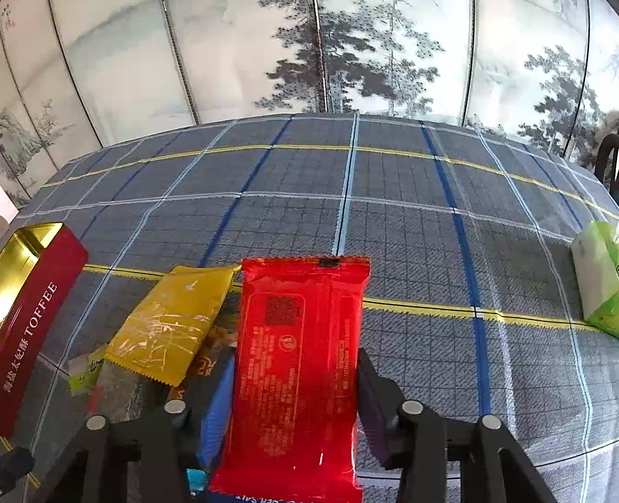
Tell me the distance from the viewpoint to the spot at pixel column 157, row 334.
About 13.4 cm
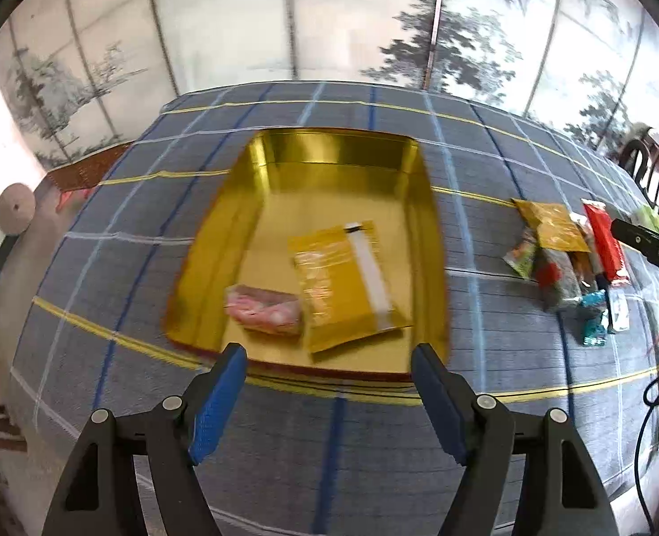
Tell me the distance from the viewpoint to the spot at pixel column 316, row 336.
About 17.8 cm
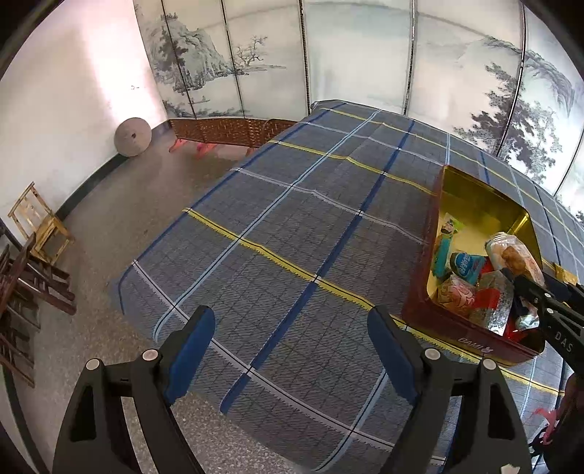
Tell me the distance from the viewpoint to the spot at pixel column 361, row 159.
About 34.4 cm
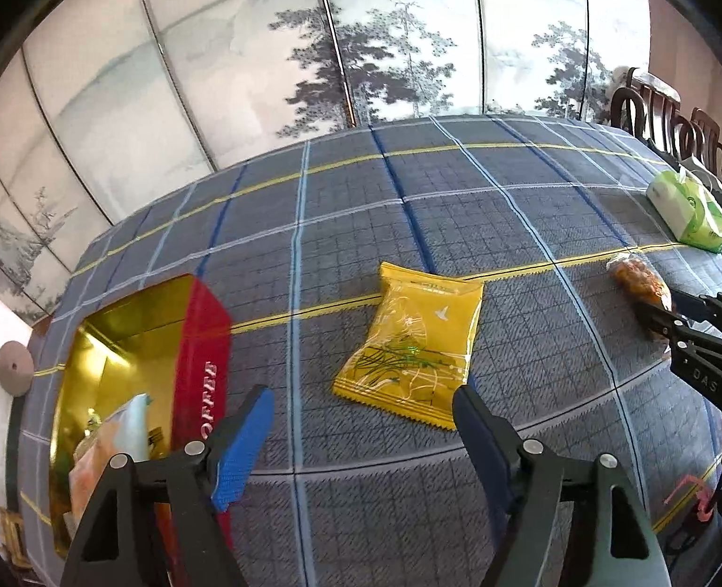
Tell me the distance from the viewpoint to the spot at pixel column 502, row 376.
About 14.9 cm
